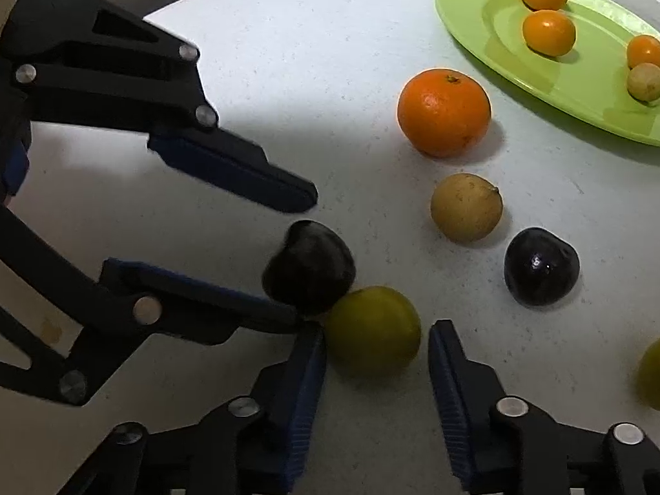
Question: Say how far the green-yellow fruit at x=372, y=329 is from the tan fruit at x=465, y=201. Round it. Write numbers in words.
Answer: two inches

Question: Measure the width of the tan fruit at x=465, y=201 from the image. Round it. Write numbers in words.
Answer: one inch

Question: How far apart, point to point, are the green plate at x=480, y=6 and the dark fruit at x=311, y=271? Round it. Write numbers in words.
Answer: nine inches

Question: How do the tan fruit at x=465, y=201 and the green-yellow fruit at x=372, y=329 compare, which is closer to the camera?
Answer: the green-yellow fruit

